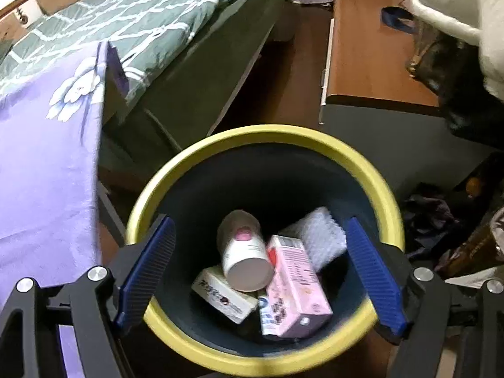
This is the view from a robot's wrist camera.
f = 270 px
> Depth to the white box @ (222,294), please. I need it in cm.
The white box @ (222,294) appears at a camera distance of 27.7 cm.
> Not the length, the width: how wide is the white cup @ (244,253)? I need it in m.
The true width of the white cup @ (244,253) is 0.054 m.
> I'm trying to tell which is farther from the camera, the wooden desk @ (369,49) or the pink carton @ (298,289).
Of the wooden desk @ (369,49) and the pink carton @ (298,289), the camera is farther from the wooden desk.
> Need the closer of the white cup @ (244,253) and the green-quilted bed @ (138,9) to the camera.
Comparing the white cup @ (244,253) and the green-quilted bed @ (138,9), the smaller distance from the camera belongs to the white cup.
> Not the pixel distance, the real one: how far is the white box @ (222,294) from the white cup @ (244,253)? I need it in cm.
As the crow flies, the white box @ (222,294) to the white cup @ (244,253) is 5.6 cm.
